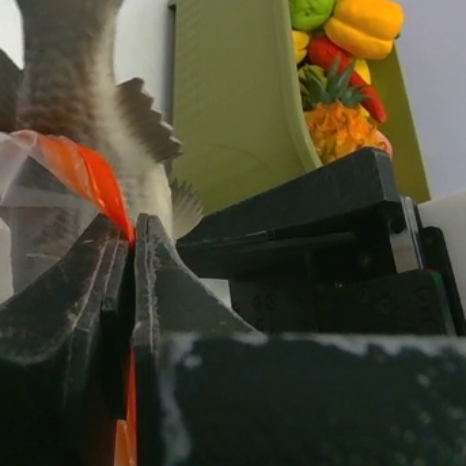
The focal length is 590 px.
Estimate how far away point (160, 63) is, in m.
0.642
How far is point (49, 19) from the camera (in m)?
0.146
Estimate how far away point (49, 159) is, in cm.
14.5
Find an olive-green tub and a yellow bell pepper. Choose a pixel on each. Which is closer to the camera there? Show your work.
Olive-green tub: at (239, 122), depth ≈ 50.4 cm
Yellow bell pepper: at (363, 25), depth ≈ 68.6 cm
Compare the depths: 50.4 < 68.6
Answer: olive-green tub
